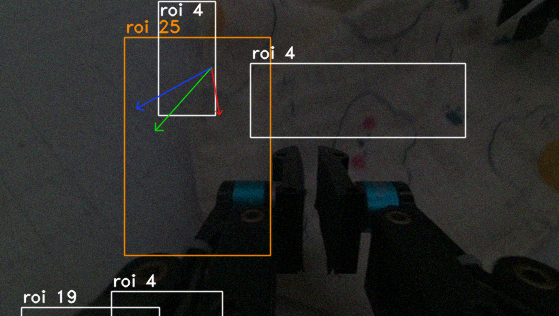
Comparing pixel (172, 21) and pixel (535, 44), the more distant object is pixel (535, 44).
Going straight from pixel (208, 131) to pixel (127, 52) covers 78 mm.
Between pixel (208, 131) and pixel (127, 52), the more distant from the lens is pixel (127, 52).
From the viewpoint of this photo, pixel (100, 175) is 127 mm away.
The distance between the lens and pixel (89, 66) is 153 mm.
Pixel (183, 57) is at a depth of 167 mm.
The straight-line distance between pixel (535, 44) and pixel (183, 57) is 260 mm.
